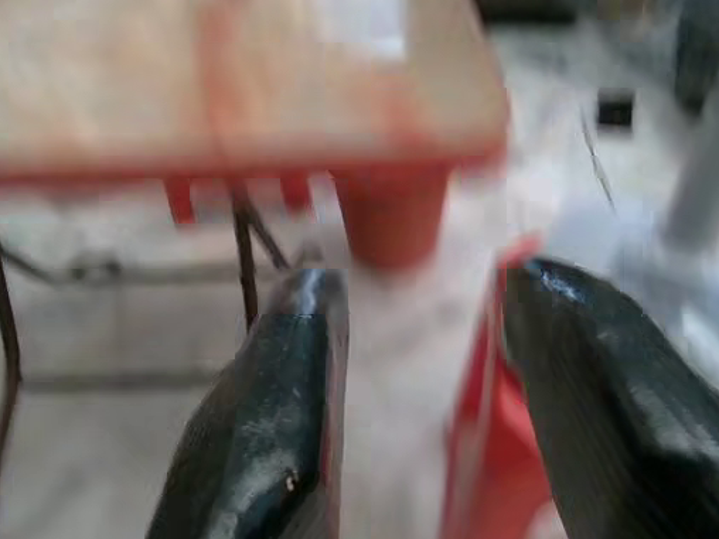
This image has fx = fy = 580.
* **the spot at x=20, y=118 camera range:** 273 mm
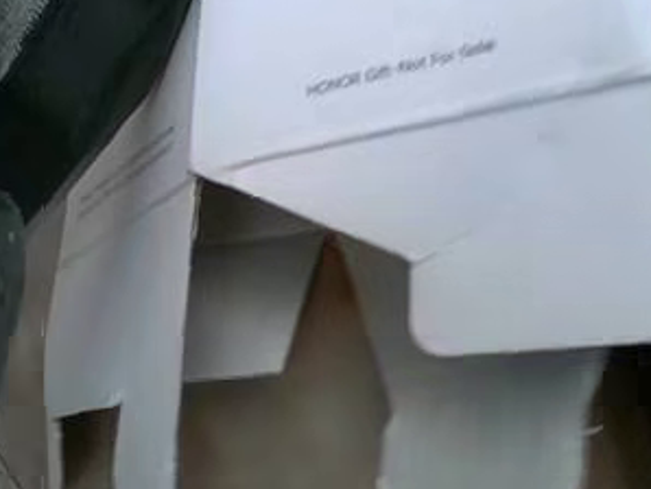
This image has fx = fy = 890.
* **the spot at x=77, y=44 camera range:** 102 mm
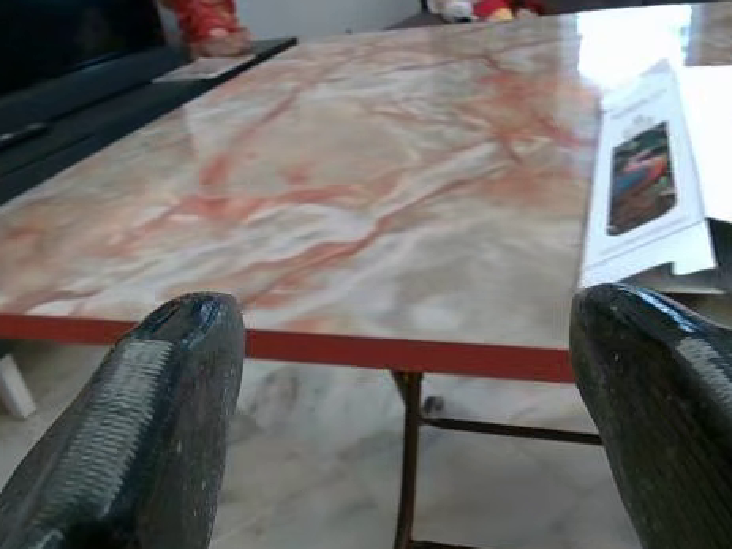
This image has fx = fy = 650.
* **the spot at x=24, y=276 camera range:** 396 mm
